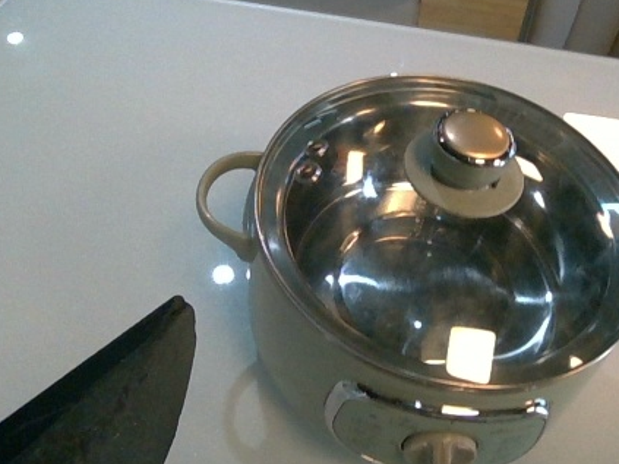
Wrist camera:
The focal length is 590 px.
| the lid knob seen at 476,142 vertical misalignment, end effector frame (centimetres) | down: 5.7 |
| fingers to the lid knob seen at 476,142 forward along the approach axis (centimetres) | 20.2 |
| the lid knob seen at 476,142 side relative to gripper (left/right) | right |
